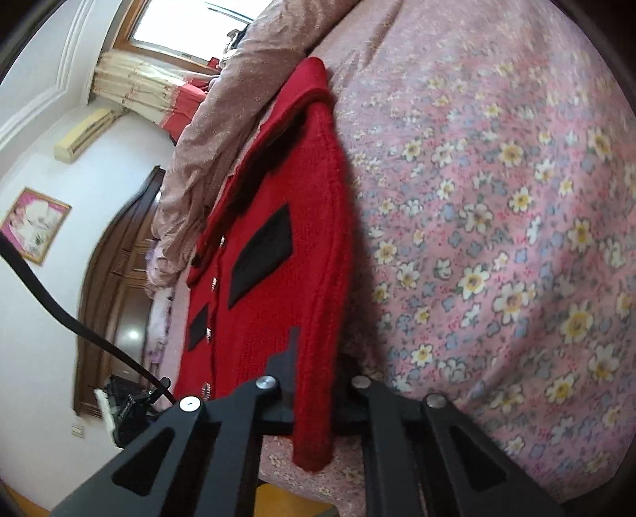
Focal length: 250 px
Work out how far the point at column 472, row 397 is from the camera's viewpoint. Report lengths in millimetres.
59 millimetres.
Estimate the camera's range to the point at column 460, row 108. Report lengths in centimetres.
I'd estimate 7.9 centimetres.
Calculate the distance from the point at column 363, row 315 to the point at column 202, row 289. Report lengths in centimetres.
Around 34.5 centimetres, point to point.
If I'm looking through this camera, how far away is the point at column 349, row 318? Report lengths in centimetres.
I'd say 11.4 centimetres.
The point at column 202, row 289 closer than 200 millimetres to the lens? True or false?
False.
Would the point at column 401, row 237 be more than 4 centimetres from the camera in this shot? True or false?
True.
